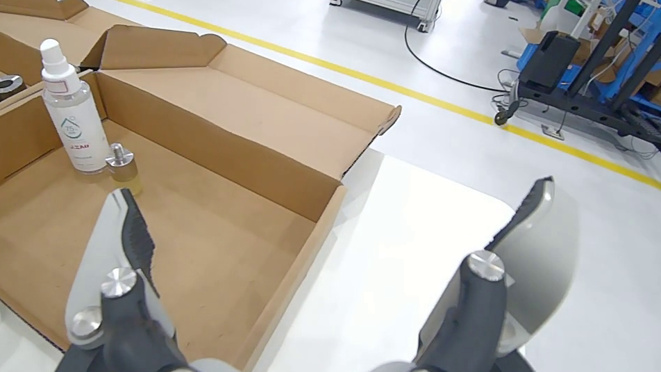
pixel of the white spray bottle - (66, 106)
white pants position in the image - No white pants in view.
